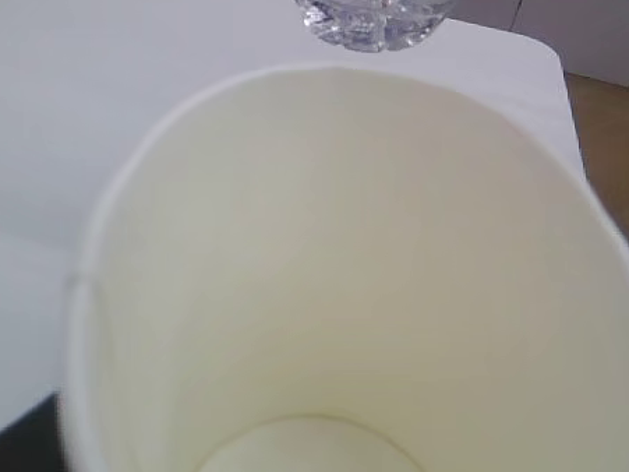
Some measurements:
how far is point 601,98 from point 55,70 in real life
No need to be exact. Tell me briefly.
Around 203 cm.
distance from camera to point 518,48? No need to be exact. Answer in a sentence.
Its depth is about 51 cm.
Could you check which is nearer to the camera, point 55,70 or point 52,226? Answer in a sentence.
Point 52,226 is closer.
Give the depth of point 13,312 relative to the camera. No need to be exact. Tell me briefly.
Depth: 25 cm.
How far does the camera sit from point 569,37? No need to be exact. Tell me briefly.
About 212 cm from the camera.
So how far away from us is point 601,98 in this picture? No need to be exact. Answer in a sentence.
The depth is 210 cm.
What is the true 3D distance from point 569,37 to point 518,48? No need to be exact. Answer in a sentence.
My estimate is 181 cm.
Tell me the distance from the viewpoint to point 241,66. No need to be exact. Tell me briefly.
Close to 42 cm.
